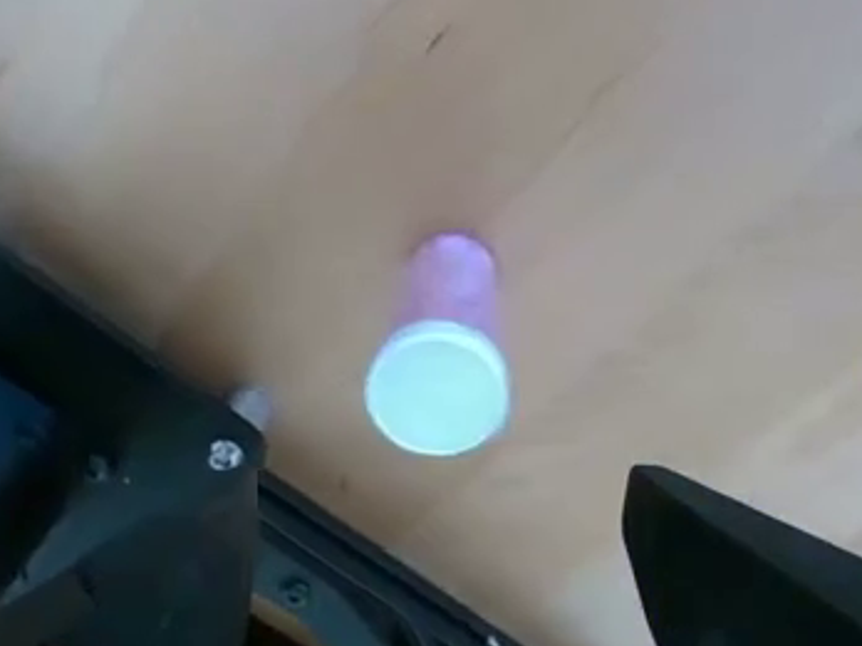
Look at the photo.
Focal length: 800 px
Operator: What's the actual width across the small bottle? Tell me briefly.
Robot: I'd put it at 0.9 in.
